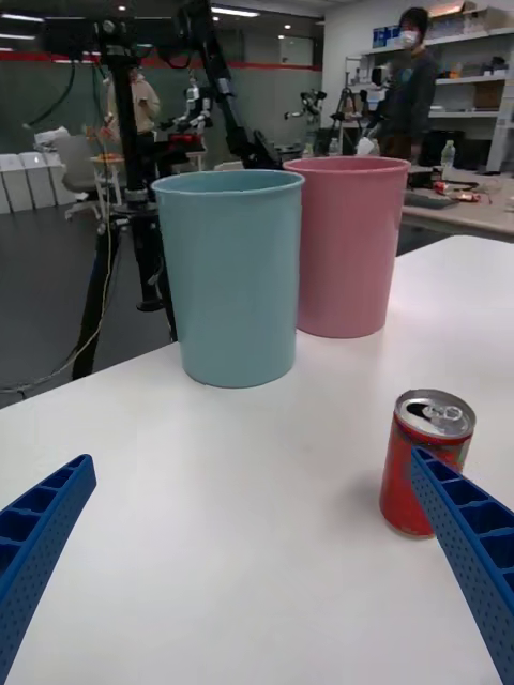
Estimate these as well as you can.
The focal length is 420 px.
What length does the light blue bin at (232, 260) have (centimetres)?

26.6

What's the minimum gripper opening that fits around the light blue bin at (232, 260) (centimetres)?

14.3

Which lies at a shorter distance from the camera: the pink bin at (350, 222) or the light blue bin at (232, 260)?

light blue bin

Would you say the can or the bottle at (447, 157) is farther from the camera?

bottle

